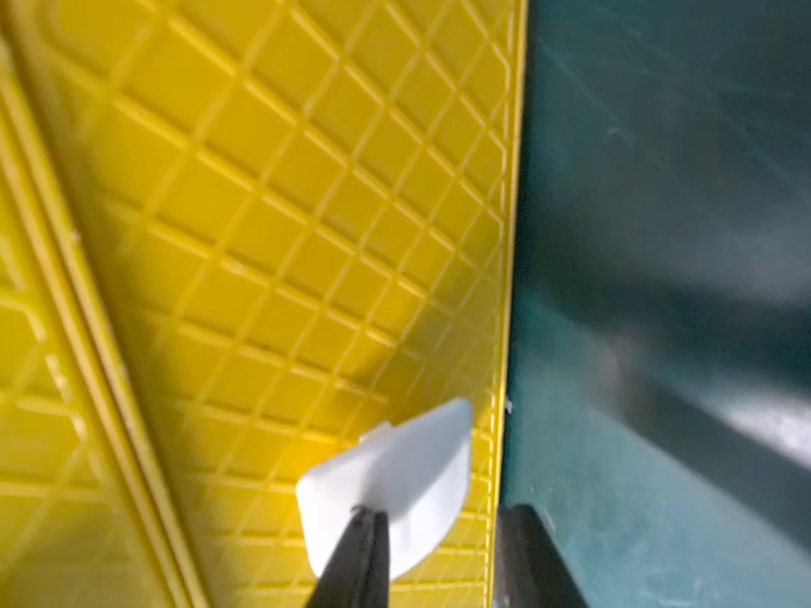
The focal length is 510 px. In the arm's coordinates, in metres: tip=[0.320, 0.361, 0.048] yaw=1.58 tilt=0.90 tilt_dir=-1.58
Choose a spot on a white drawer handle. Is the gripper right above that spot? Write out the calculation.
White drawer handle: pixel (400, 468)
Spot straight below the gripper: (579, 452)
Gap right in the image ≈ -0.010 m
Gap up in the image ≈ 0.015 m (measured in the arm's xy plane; from this camera angle, the point appears below the landing spot)
Image right, in the arm's axes = (cos(yaw), sin(yaw)) = (cos(1.58), sin(1.58)) = (-0.009, 1.000)
Image up, in the arm's axes = (-sin(yaw), cos(yaw)) = (-1.000, -0.009)
Move = gap right × image right + gap up × image up = -0.010 × (-0.009, 1.000) + 0.015 × (-1.000, -0.009) = (-0.015, -0.010) m
Target = tip + move = (0.320, 0.361) + (-0.015, -0.010) = (0.305, 0.351) m
Length of the move = √((-0.015)² + (-0.010)²) = 0.018 m
Lined up (within 0.02 m)? 0.018 < 0.02, so yes
